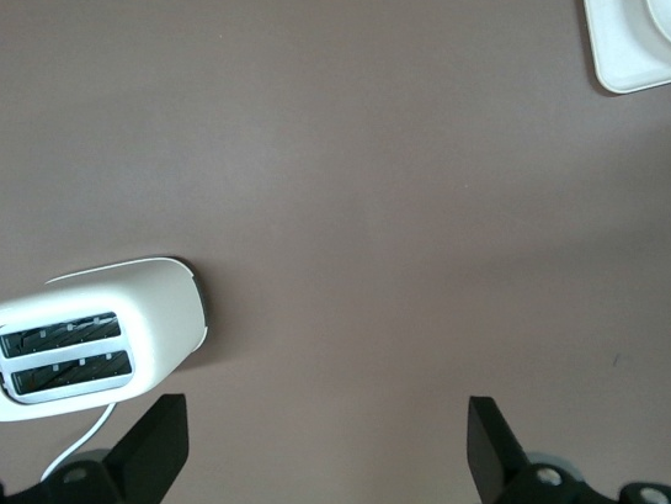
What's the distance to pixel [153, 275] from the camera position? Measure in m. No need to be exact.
Depth: 0.57m.
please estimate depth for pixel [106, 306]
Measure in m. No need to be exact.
The depth is 0.49m.
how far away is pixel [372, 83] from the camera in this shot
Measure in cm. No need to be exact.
59cm.
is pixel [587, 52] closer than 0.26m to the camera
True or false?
false
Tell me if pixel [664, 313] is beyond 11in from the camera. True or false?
true
